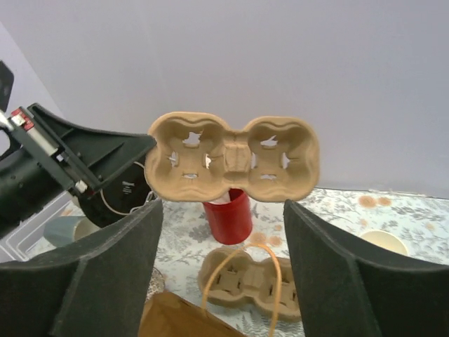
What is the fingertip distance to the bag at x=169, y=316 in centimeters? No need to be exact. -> 28 cm
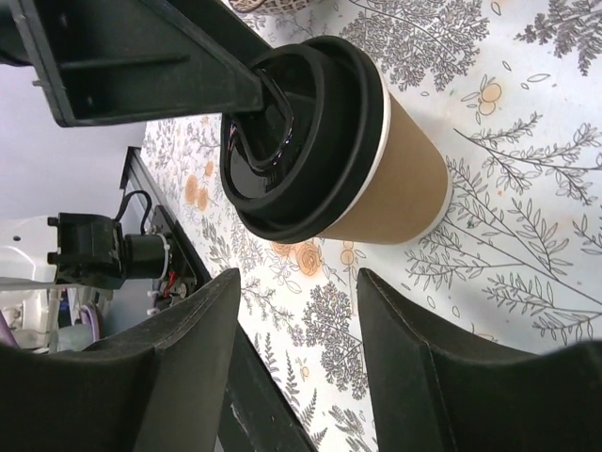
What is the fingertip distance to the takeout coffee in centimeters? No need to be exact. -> 5 cm
